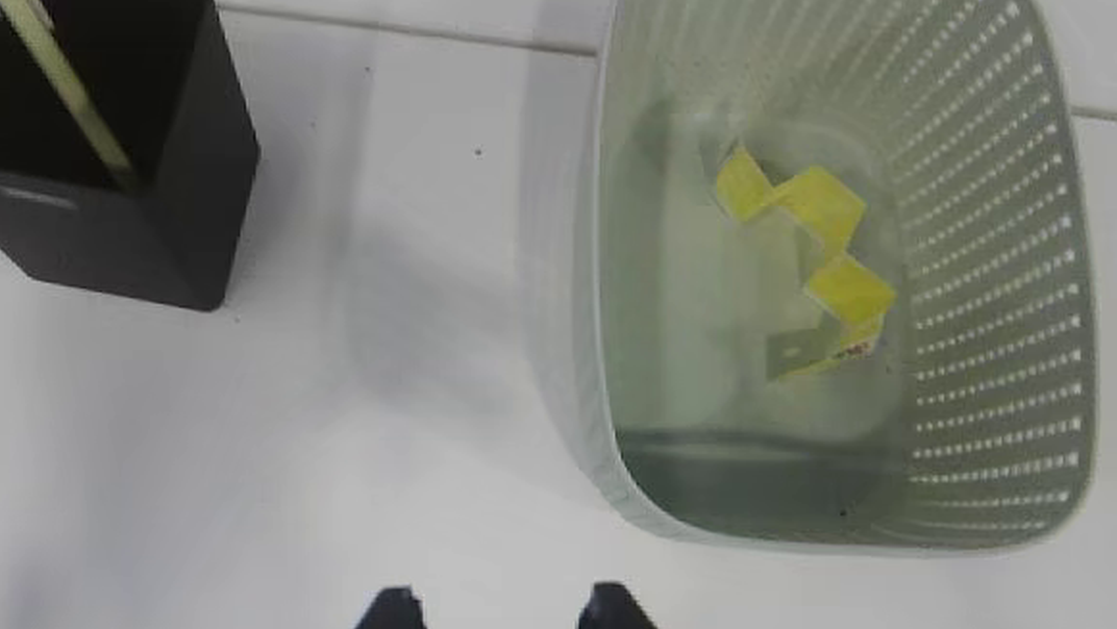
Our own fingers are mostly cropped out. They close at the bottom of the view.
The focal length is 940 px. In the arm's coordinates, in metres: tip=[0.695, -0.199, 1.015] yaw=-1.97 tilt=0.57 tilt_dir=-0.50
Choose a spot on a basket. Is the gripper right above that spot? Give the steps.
Basket: at (952, 437)
Where the gripper would land: (444, 570)
Gap right in the image ~ 0.187 m
Gap up in the image ~ 0.048 m
Image right, in the arm's axes = (cos(yaw), sin(yaw)) = (cos(-1.97), sin(-1.97)) = (-0.389, -0.921)
Image up, in the arm's axes = (-sin(yaw), cos(yaw)) = (0.921, -0.389)
Move = gap right * image right + gap up * image up = 0.187 * (-0.389, -0.921) + 0.048 * (0.921, -0.389) = (-0.029, -0.191) m
Target = tip + move = (0.695, -0.199) + (-0.029, -0.191) = (0.666, -0.390) m
Length of the move = sqrt((-0.029)**2 + (-0.191)**2) = 0.193 m
Lined up (within 0.02 m)? 0.193 >= 0.02, so no
